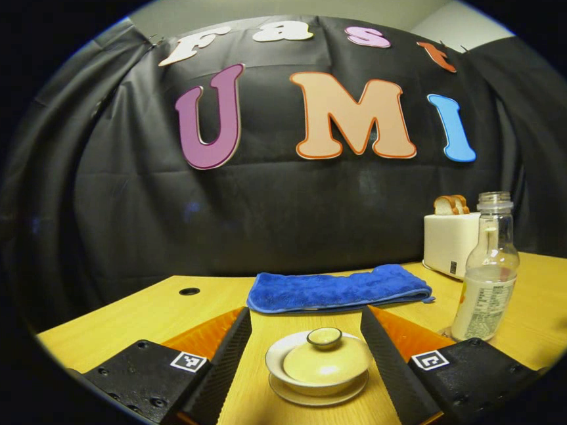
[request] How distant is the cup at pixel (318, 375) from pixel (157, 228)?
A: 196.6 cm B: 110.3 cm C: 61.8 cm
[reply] C: 61.8 cm
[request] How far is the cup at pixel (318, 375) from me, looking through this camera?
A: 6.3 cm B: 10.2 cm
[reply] B: 10.2 cm
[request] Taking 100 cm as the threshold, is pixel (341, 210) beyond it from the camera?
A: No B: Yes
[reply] A: No
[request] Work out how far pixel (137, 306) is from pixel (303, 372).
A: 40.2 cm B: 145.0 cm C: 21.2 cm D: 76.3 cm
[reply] A: 40.2 cm
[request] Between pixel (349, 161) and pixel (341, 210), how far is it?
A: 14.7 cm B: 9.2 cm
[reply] A: 14.7 cm
